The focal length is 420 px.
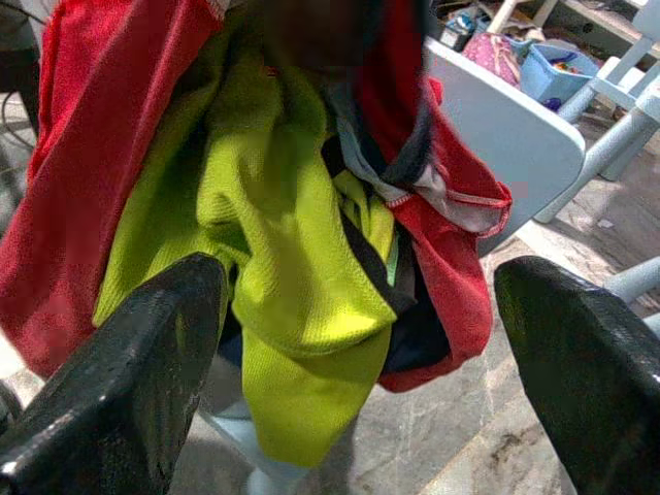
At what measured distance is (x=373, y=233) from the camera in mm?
220

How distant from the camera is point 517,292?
0.093 meters

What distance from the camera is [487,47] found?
148.6cm

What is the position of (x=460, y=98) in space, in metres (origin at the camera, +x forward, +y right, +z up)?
(0.386, 0.121, 0.138)

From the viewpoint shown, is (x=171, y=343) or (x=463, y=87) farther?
(x=463, y=87)

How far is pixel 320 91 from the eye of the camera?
20.7 centimetres

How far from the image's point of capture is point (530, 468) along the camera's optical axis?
80.8 cm

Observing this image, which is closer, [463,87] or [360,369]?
[360,369]

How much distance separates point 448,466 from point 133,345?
2.807ft

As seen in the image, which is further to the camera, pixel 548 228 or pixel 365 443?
pixel 548 228

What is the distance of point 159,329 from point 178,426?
0.079ft

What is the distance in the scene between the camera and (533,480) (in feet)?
2.612

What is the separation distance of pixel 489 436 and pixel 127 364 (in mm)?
914

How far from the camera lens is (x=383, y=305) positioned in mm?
193

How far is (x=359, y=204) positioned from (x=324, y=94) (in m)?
0.059

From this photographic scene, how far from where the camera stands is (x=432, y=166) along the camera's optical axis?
224 millimetres

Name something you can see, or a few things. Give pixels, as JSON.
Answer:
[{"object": "yellow-green cloth", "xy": [279, 268]}]

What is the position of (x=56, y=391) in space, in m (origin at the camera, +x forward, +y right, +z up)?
(0.057, -0.038, -0.020)
